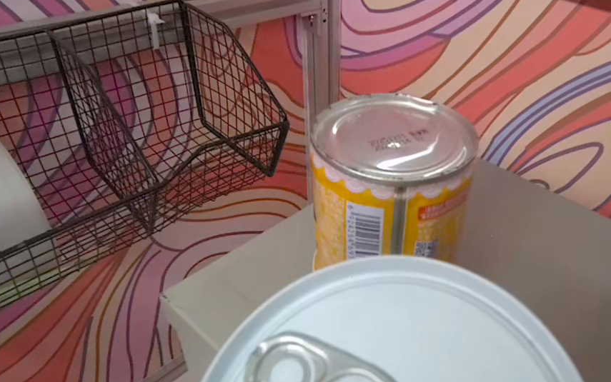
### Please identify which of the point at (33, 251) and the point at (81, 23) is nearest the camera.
The point at (33, 251)

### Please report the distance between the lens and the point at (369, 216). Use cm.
17.1 centimetres

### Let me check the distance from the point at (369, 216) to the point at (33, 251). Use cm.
24.7 centimetres

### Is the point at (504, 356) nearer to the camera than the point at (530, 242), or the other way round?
The point at (504, 356)

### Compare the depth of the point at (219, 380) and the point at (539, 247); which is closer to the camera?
The point at (219, 380)

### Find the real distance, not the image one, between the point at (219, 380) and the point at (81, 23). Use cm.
41.1 centimetres

